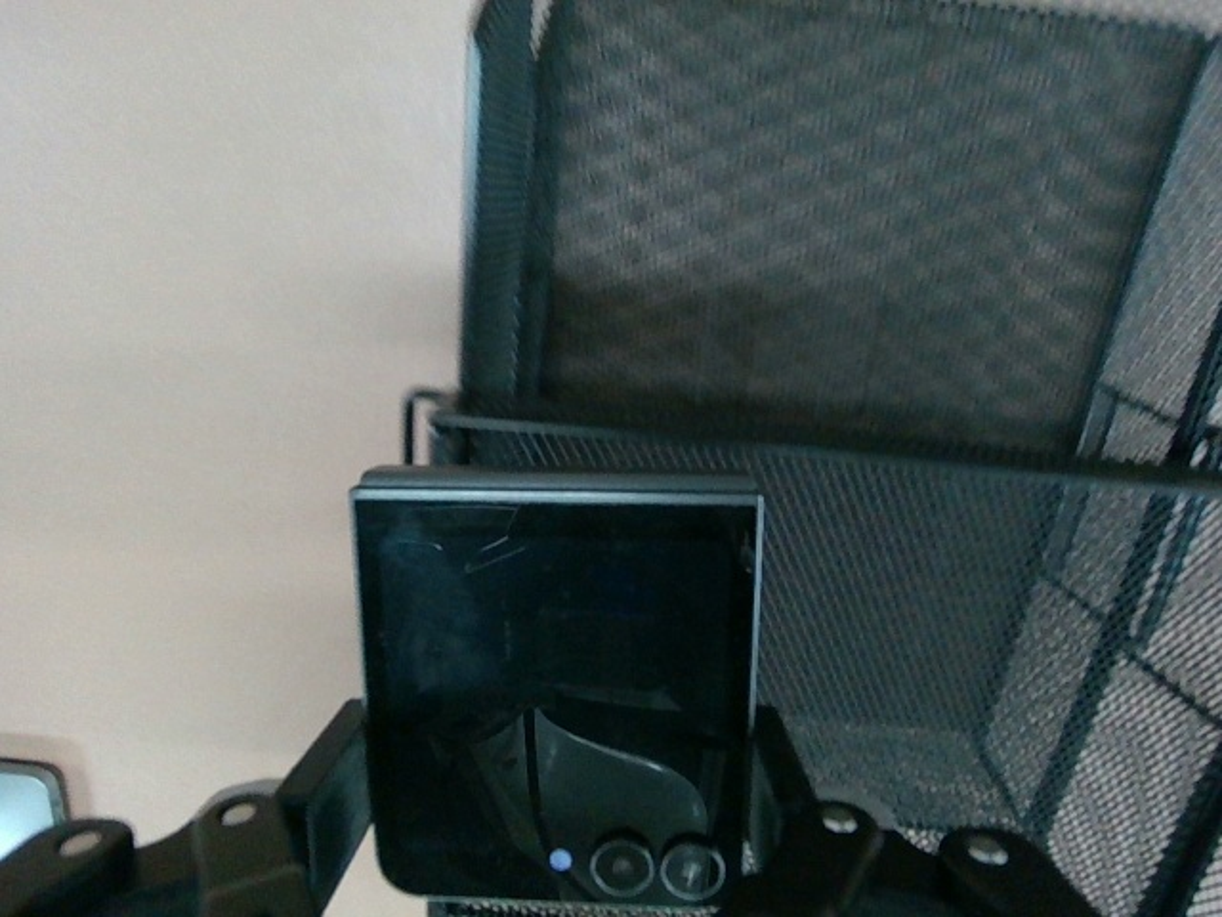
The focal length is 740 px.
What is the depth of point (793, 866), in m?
0.097
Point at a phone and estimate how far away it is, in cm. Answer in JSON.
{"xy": [562, 621], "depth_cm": 13.3}
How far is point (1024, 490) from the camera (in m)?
0.326
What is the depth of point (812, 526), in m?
0.336
